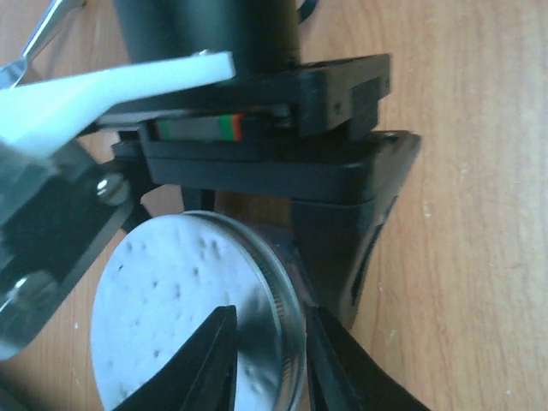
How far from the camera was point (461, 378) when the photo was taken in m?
0.128

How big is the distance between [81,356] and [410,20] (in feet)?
0.918

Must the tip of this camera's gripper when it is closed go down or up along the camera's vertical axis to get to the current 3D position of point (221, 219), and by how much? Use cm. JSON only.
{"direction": "up", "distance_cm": 3.0}

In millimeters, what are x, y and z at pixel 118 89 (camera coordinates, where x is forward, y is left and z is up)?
(64, 29, 23)

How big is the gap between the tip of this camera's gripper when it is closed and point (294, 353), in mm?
9

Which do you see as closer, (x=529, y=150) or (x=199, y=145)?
(x=199, y=145)

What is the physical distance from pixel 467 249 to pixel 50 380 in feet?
0.940

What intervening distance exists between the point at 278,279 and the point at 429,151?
0.088m

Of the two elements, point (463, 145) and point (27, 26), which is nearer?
point (463, 145)

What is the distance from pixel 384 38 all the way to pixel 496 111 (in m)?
0.058

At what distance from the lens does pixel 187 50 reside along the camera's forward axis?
89mm

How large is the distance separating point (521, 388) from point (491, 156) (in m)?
0.086

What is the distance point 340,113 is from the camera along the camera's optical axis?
7.9 centimetres

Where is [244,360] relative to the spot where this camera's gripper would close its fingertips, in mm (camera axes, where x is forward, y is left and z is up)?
(1, 8, -10)

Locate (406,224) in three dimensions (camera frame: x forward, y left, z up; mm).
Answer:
(142, -57, -7)

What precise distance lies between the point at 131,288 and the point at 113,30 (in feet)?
0.685

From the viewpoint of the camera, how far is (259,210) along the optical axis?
0.573 ft

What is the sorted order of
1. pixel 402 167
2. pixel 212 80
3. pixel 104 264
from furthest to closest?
pixel 104 264 > pixel 402 167 > pixel 212 80

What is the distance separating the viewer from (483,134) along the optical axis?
0.131 m

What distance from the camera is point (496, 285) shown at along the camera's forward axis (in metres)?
0.125

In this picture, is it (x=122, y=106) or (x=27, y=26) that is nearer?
(x=122, y=106)

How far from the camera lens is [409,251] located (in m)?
0.140

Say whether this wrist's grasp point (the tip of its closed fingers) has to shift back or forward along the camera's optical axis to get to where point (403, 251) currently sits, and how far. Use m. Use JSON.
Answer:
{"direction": "forward", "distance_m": 0.046}

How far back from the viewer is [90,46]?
0.252 metres

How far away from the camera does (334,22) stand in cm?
16.4

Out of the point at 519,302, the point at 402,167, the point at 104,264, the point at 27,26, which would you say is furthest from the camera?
the point at 27,26

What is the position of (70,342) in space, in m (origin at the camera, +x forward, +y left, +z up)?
(0.236, 0.142, -0.096)
